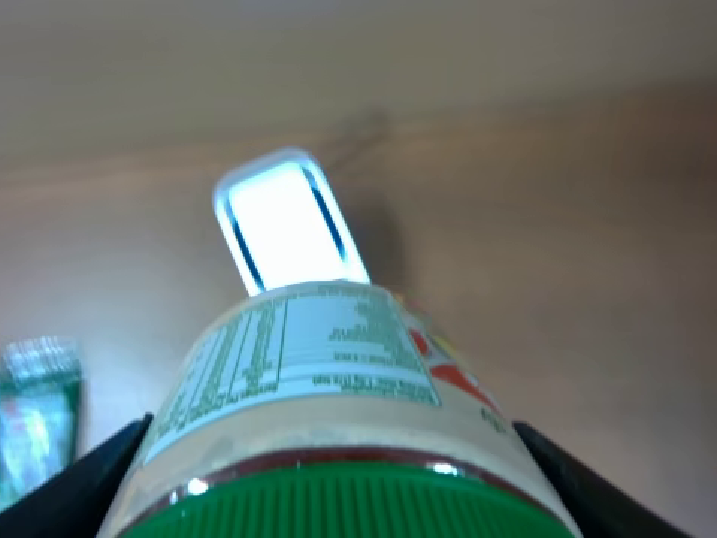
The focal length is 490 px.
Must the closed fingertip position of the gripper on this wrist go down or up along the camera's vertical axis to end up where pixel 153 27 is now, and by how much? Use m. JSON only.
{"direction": "up", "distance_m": 0.206}

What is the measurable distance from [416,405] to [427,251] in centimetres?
37.9

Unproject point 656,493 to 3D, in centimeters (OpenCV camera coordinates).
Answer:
(21.2, 16.0, 35.5)

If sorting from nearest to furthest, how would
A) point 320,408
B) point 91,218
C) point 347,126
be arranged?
point 320,408
point 347,126
point 91,218

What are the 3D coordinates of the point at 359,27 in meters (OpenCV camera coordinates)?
(0.000, -0.174, 0.348)

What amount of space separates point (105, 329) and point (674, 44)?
54.2 cm

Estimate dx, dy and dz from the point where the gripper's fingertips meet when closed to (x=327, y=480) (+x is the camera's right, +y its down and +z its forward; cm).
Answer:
(0.2, -1.1, -4.0)

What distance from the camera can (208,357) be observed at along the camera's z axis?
86mm

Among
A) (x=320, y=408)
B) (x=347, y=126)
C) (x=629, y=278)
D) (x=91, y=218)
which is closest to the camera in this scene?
(x=320, y=408)

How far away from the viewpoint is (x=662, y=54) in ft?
1.303

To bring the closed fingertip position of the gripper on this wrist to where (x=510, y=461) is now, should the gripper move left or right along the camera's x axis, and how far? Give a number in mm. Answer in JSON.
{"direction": "right", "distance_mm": 25}

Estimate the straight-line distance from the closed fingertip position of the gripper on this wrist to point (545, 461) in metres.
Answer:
0.039

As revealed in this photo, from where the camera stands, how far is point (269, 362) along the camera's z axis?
75 mm

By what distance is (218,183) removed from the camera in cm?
48.6

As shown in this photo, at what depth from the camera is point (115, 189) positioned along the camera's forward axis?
503mm

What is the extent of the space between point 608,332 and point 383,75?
0.906 ft

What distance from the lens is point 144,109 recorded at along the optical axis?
0.415 metres

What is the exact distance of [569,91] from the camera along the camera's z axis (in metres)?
0.435

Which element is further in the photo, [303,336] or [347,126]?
[347,126]

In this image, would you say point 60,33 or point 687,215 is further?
point 687,215

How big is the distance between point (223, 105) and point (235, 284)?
16.1cm

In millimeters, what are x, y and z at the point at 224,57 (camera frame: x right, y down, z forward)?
(-103, -163, 366)

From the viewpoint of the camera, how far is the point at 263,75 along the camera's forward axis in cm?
38.6

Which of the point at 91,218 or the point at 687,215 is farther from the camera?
the point at 91,218

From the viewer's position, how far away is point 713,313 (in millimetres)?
395

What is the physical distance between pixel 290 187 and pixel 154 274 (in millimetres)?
180

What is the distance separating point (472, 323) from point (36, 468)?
0.386 metres
